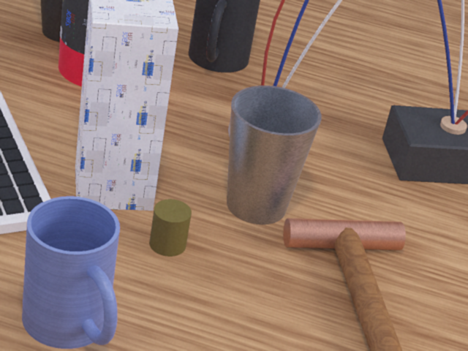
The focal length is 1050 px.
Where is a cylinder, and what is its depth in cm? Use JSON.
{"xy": [170, 227], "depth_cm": 91.0}
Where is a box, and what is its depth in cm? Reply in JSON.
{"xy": [124, 101], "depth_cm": 90.2}
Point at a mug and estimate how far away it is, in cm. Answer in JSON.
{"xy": [223, 34], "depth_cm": 117.8}
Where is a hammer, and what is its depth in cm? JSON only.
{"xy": [355, 265], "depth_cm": 92.0}
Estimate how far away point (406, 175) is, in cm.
107.7
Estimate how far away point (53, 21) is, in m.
1.19
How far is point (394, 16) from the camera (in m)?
1.40
